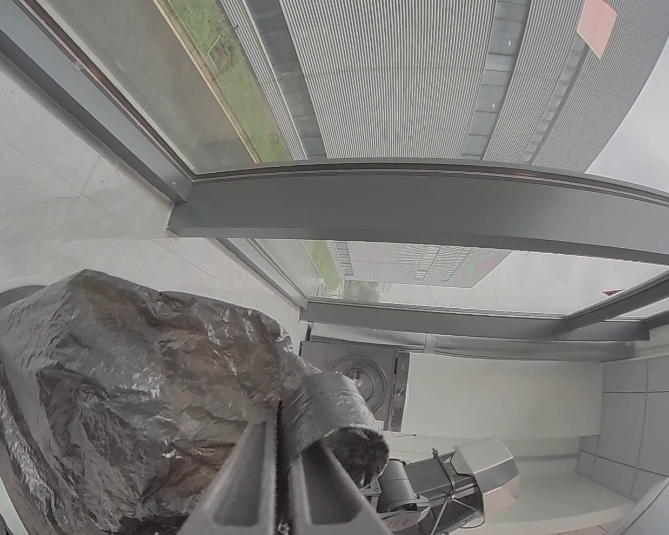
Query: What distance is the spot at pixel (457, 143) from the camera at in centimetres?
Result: 53.1 cm
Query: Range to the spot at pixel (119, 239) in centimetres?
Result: 47.6 cm
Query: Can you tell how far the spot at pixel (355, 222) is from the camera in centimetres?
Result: 57.1 cm
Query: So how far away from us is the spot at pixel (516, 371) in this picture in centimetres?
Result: 208.5 cm
